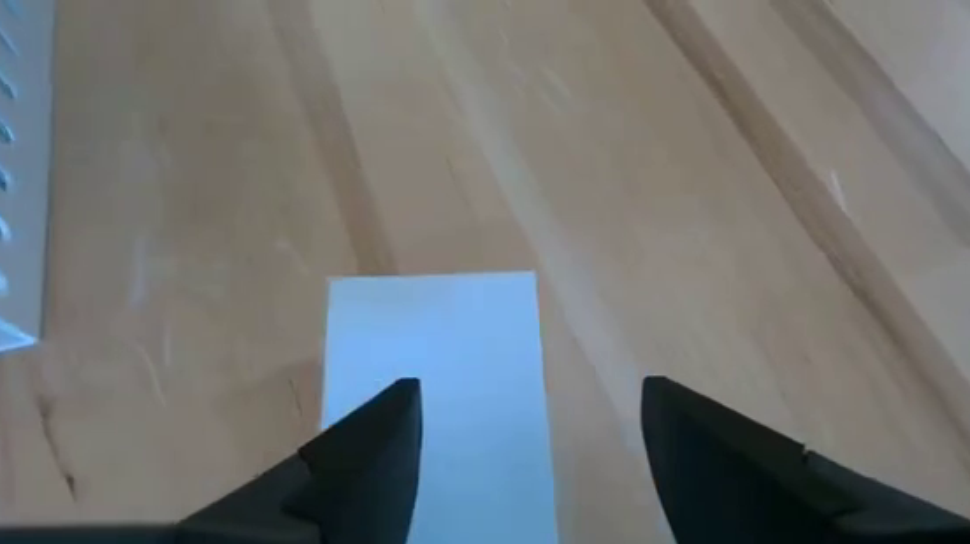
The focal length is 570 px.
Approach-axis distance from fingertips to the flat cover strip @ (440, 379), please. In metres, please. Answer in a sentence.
In the pointing direction, the distance still to close between the jaws and the flat cover strip @ (440, 379) is 0.025 metres.
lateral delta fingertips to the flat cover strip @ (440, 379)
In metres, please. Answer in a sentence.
The arm's lateral step to align the jaws with the flat cover strip @ (440, 379) is 0.020 metres to the left.
